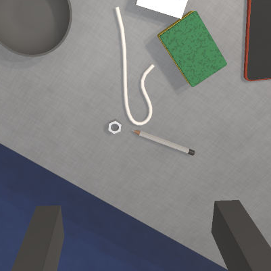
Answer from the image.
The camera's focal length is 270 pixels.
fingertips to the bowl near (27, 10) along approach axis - 28.2 centimetres.
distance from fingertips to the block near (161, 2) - 29.5 centimetres.
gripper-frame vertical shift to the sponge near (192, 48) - 5.8 centimetres up.
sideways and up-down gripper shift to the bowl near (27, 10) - 13.0 centimetres left and 10.7 centimetres up.
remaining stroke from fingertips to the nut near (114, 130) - 28.1 centimetres.
